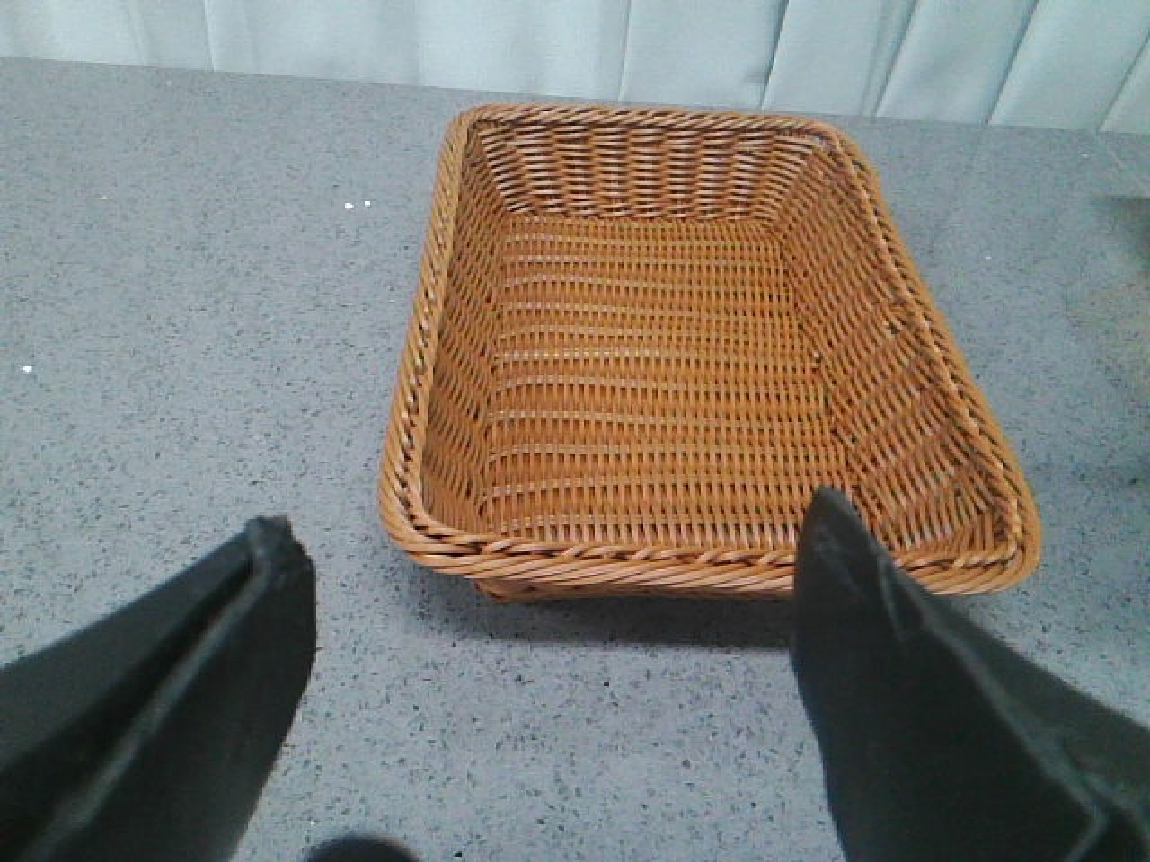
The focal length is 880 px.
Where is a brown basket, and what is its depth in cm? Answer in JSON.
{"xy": [676, 324], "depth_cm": 47.6}
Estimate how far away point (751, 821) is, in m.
0.30
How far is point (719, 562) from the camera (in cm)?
30.0
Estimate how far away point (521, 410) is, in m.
0.42
